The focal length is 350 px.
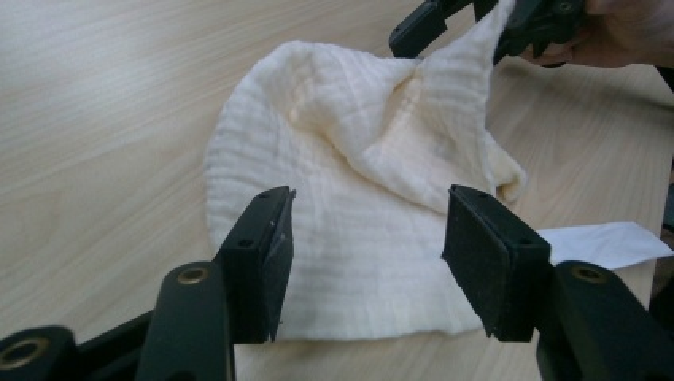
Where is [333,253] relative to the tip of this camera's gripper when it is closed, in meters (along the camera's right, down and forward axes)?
(-0.012, 0.023, 0.057)

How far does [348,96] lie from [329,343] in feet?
0.408

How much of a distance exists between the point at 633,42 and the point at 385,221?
21.2cm

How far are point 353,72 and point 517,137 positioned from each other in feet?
0.449

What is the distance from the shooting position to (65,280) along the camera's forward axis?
0.463 ft

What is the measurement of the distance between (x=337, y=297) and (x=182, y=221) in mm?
82

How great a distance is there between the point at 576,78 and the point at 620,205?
14.4 centimetres

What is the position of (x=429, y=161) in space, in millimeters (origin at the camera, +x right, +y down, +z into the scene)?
(54, -17, 201)

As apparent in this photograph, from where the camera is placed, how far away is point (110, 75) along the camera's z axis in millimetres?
209

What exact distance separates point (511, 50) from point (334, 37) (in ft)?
0.453

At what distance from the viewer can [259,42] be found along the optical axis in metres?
0.256

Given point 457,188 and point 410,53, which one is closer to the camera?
point 457,188

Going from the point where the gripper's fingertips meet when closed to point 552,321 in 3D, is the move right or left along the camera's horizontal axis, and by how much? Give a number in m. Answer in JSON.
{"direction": "right", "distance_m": 0.031}

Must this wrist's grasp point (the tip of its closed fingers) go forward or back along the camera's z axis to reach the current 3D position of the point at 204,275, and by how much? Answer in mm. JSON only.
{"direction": "back", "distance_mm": 46}

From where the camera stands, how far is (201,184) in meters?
0.178

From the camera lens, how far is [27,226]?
150 millimetres

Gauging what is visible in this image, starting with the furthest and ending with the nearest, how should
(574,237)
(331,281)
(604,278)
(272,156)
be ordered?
(574,237) > (272,156) > (331,281) > (604,278)

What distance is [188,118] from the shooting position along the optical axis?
0.202m

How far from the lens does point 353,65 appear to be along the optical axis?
0.193 m

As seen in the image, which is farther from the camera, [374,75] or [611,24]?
[611,24]

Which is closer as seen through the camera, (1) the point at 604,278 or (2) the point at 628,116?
(1) the point at 604,278

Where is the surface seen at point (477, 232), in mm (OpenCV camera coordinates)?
(33, 10, 82)

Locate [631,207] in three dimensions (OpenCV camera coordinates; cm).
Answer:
(19.8, 1.1, 23.0)

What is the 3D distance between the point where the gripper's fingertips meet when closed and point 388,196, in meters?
0.084

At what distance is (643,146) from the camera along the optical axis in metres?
0.271

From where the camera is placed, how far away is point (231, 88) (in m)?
0.222

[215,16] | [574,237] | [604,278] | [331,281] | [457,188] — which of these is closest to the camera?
[604,278]
